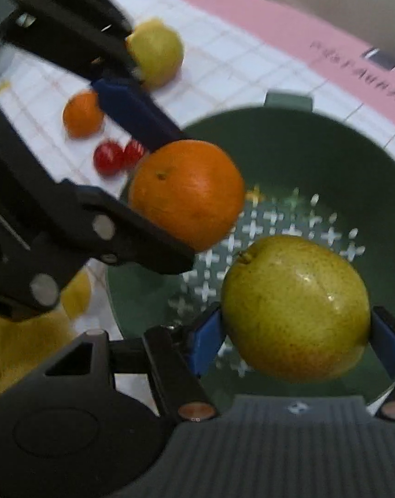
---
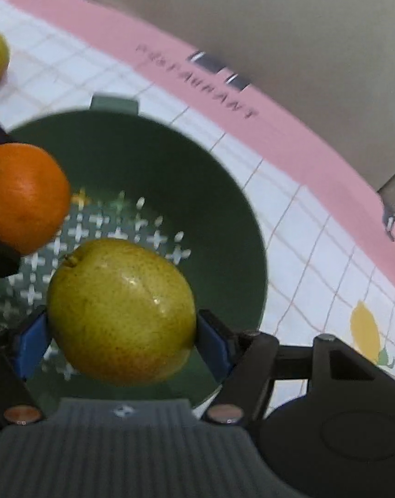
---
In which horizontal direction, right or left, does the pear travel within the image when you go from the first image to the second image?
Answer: left
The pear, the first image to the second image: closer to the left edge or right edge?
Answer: left edge
